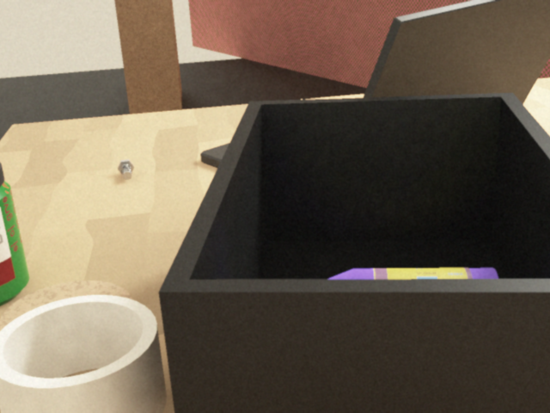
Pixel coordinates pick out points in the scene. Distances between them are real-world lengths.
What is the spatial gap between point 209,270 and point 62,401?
0.102 metres

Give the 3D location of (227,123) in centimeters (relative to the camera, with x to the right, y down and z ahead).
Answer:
(-6.3, -10.9, 94.3)

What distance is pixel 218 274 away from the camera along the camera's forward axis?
36.5 cm

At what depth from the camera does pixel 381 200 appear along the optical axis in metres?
0.576

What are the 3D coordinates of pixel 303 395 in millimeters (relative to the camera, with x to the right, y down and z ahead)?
(12, 79, 303)

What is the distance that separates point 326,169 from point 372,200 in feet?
0.149

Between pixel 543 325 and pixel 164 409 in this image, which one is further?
pixel 164 409

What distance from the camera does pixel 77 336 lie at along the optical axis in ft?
1.439

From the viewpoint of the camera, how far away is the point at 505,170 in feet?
1.716

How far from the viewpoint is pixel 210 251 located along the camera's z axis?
344 millimetres

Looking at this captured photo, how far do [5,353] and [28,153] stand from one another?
1.711 feet

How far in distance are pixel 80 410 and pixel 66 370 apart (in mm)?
87

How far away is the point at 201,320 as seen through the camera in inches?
11.55

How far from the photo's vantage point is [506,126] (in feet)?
1.700

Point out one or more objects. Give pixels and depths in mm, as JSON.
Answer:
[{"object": "bolt", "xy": [125, 169], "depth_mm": 760}]

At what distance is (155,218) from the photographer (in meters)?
0.664

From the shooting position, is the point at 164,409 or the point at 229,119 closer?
the point at 164,409
